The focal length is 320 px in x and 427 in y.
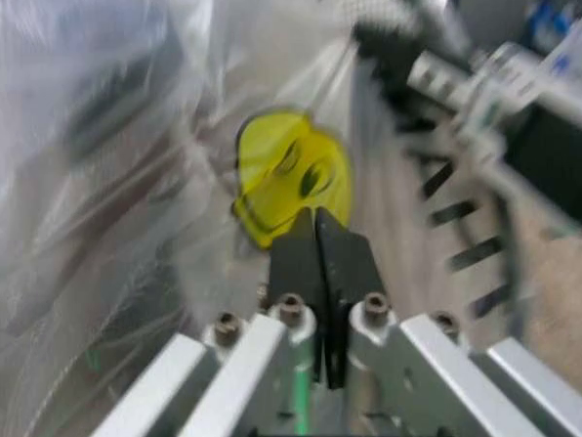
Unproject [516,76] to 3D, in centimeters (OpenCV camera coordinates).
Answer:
(10.0, -4.7, 14.1)

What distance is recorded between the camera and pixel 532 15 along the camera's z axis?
0.921 metres

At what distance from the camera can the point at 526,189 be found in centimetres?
14.1

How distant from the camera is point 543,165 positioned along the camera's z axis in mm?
136

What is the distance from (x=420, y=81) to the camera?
0.168m

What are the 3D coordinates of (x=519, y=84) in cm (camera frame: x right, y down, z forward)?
(10.0, -4.4, 14.0)

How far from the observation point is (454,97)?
0.158 metres

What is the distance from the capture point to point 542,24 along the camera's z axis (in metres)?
0.890

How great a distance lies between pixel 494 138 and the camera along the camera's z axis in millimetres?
147

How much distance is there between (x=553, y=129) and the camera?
132mm

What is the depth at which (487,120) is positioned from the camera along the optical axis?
0.486 feet

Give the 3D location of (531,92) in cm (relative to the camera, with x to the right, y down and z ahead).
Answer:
(10.3, -4.0, 13.6)
